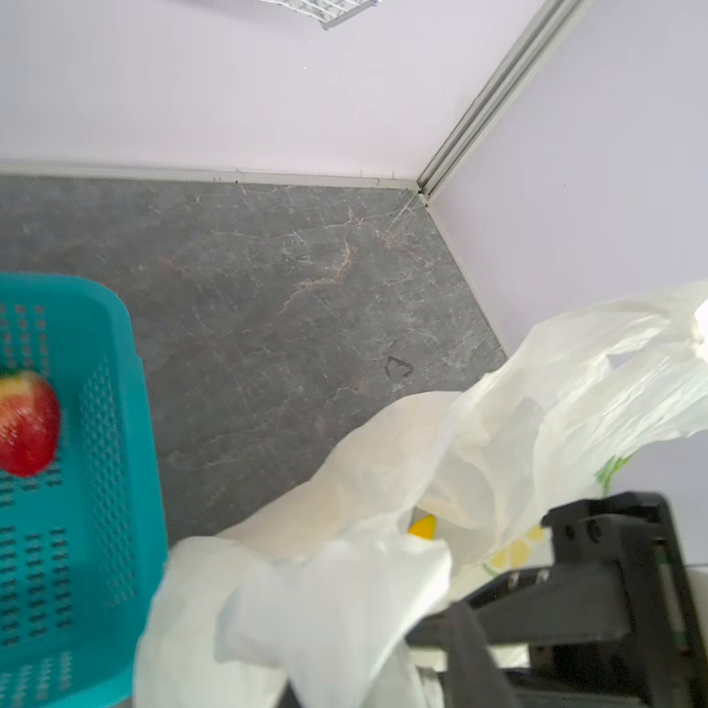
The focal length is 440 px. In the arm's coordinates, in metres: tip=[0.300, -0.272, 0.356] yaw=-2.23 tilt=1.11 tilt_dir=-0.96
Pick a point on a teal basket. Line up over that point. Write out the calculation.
Teal basket: pixel (123, 432)
Going straight down, the gripper lands at: (382, 636)
Error right in the image ≈ -0.066 m
Error up in the image ≈ 0.130 m
Image right, in the arm's axes = (cos(yaw), sin(yaw)) = (cos(-2.23), sin(-2.23)) = (-0.612, -0.790)
Image up, in the arm's axes = (-sin(yaw), cos(yaw)) = (0.790, -0.612)
Move = error right * image right + error up * image up = -0.066 * (-0.612, -0.790) + 0.130 * (0.790, -0.612) = (0.143, -0.027) m
New position = tip + move = (0.300, -0.272) + (0.143, -0.027) = (0.443, -0.299) m
Distance to move = sqrt(0.143^2 + (-0.027)^2) = 0.146 m
Lined up before moving (within 0.02 m)? 0.146 >= 0.02, so no
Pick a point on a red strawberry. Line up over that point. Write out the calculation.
Red strawberry: pixel (10, 420)
Going straight down, the gripper lands at: (382, 636)
Error right in the image ≈ -0.139 m
Error up in the image ≈ 0.142 m
Image right, in the arm's axes = (cos(yaw), sin(yaw)) = (cos(-2.23), sin(-2.23)) = (-0.612, -0.790)
Image up, in the arm's axes = (-sin(yaw), cos(yaw)) = (0.790, -0.612)
Move = error right * image right + error up * image up = -0.139 * (-0.612, -0.790) + 0.142 * (0.790, -0.612) = (0.197, 0.023) m
New position = tip + move = (0.300, -0.272) + (0.197, 0.023) = (0.497, -0.249) m
Distance to move = sqrt(0.197^2 + 0.023^2) = 0.198 m
Lined up before moving (within 0.02 m)? 0.198 >= 0.02, so no
